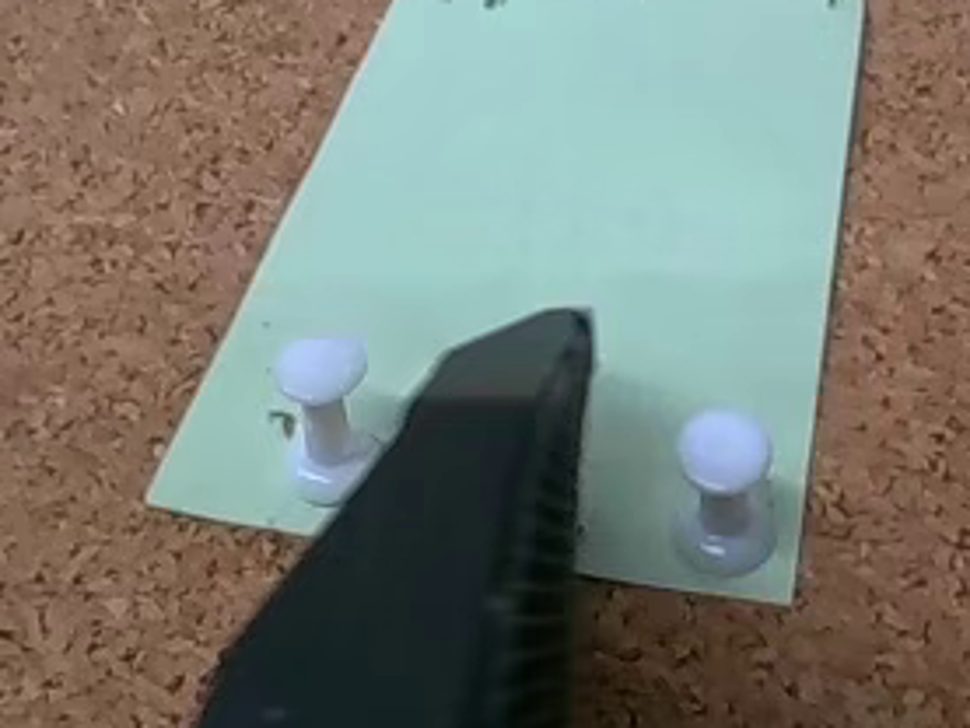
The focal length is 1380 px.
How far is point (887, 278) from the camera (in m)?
0.12
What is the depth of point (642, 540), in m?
0.10
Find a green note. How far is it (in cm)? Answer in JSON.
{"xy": [576, 246], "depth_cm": 12.3}
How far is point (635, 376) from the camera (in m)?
0.11
